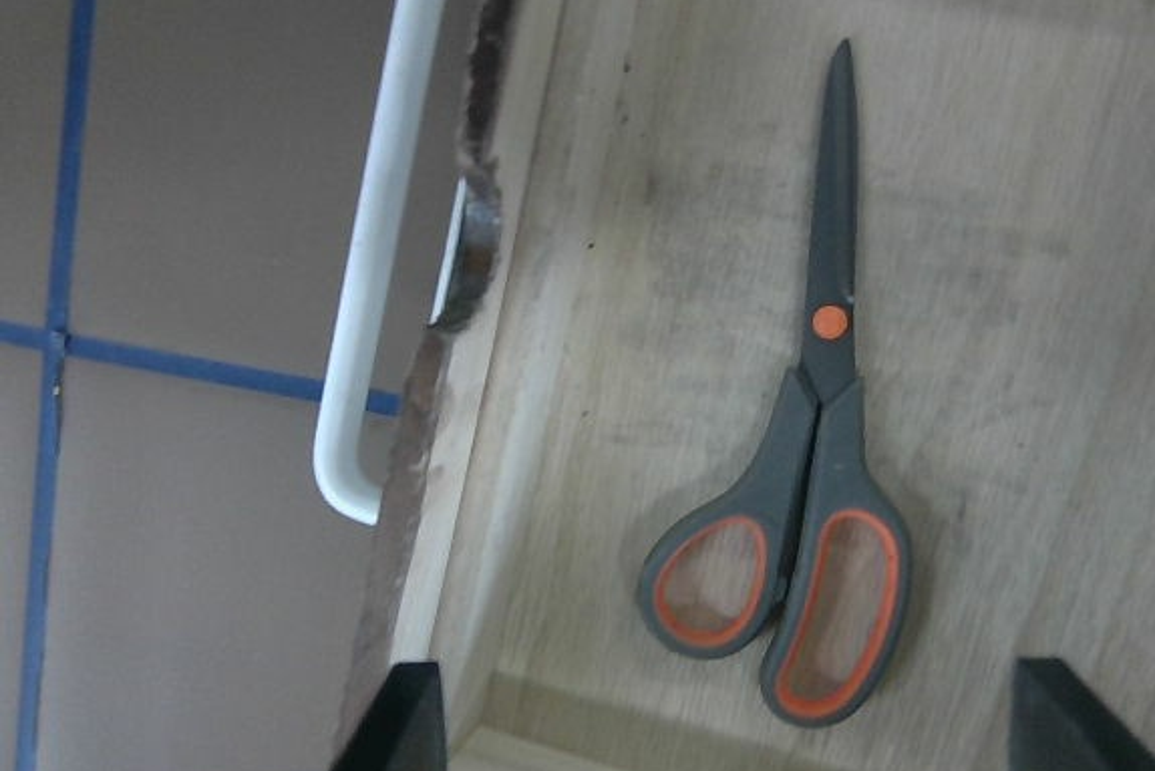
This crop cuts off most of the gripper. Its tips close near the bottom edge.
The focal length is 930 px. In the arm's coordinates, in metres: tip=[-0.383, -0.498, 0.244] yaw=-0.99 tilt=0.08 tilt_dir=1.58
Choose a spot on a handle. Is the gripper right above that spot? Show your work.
Handle: pixel (830, 651)
Where the gripper would land: (719, 586)
Offset right in the image ~ 0.031 m
Offset up in the image ~ -0.018 m
Image right, in the arm's axes = (cos(yaw), sin(yaw)) = (cos(-0.99), sin(-0.99)) = (0.549, -0.836)
Image up, in the arm's axes = (-sin(yaw), cos(yaw)) = (0.836, 0.549)
Move = offset right * image right + offset up * image up = 0.031 * (0.549, -0.836) + (-0.018) * (0.836, 0.549) = (0.002, -0.036) m
New position = tip + move = (-0.383, -0.498) + (0.002, -0.036) = (-0.381, -0.534) m
Distance to move = sqrt(0.002**2 + (-0.036)**2) = 0.036 m
Lined up (within 0.02 m)? 0.036 >= 0.02, so no
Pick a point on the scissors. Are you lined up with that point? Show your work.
Scissors: pixel (801, 542)
Where the gripper would land: (719, 586)
Offset right in the image ~ 0.023 m
Offset up in the image ~ 0.015 m
Image right, in the arm's axes = (cos(yaw), sin(yaw)) = (cos(-0.99), sin(-0.99)) = (0.549, -0.836)
Image up, in the arm's axes = (-sin(yaw), cos(yaw)) = (0.836, 0.549)
Move = offset right * image right + offset up * image up = 0.023 * (0.549, -0.836) + 0.015 * (0.836, 0.549) = (0.025, -0.011) m
New position = tip + move = (-0.383, -0.498) + (0.025, -0.011) = (-0.358, -0.509) m
Distance to move = sqrt(0.025**2 + (-0.011)**2) = 0.027 m
Lined up (within 0.02 m)? 0.027 >= 0.02, so no
